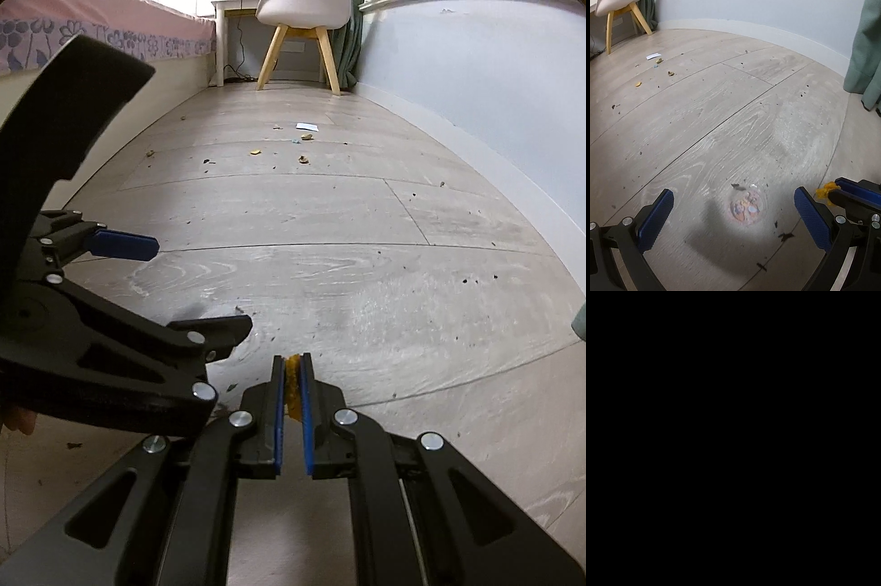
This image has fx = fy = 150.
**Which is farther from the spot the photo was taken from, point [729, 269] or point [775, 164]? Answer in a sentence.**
I'd go with point [775, 164].

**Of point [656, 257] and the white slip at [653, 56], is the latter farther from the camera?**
yep

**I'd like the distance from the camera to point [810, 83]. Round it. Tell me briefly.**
Approximately 33 centimeters.

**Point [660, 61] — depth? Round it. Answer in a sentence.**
It's 39 centimeters away.

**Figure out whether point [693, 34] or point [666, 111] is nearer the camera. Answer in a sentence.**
I'd say point [666, 111].

